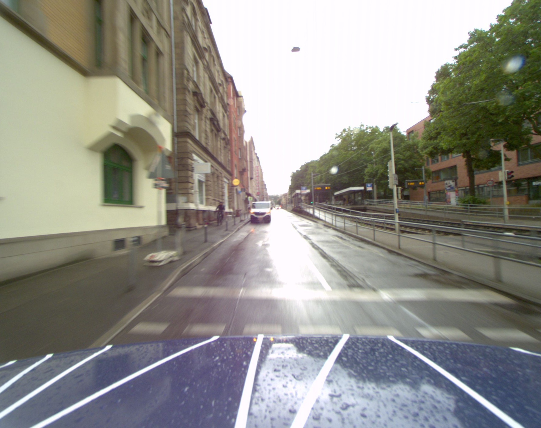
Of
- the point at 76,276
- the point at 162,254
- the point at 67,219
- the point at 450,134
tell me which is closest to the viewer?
the point at 76,276

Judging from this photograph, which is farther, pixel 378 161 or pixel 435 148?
pixel 378 161

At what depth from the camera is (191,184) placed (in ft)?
46.9

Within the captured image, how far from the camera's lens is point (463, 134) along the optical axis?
19.6 meters

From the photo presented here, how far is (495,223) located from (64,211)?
72.8ft

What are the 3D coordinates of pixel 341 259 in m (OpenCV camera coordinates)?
(2.20, 1.42, 8.07)

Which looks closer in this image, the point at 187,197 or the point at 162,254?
the point at 162,254

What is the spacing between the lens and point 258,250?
9.36 meters

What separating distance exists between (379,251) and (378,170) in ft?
118

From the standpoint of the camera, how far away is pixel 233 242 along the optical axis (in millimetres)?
11409

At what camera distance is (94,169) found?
21.9 feet

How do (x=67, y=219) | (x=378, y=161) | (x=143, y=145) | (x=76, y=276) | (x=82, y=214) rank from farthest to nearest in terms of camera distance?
(x=378, y=161) > (x=143, y=145) > (x=82, y=214) > (x=67, y=219) > (x=76, y=276)

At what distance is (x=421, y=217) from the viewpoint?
2302 centimetres

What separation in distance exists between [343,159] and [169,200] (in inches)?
1726

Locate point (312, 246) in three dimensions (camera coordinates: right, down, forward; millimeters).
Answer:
(1707, 1339, 10695)

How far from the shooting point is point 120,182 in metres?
8.27

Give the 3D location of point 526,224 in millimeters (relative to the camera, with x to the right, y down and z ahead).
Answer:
(15253, 603, 15779)

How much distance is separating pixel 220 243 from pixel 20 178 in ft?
22.2

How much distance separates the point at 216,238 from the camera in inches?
480

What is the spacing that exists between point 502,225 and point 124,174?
20115 millimetres

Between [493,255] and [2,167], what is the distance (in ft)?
41.7

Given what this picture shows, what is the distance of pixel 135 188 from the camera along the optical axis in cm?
897
